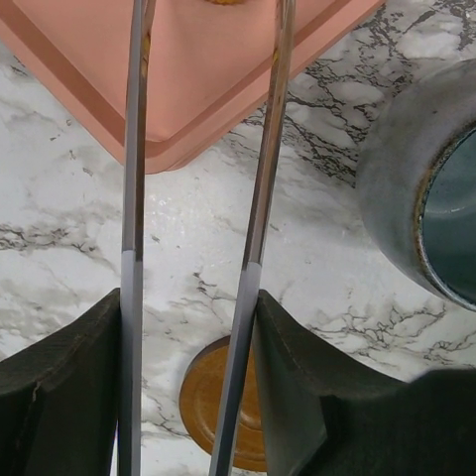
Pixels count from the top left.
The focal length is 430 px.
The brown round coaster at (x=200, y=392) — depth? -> 28.0 cm.
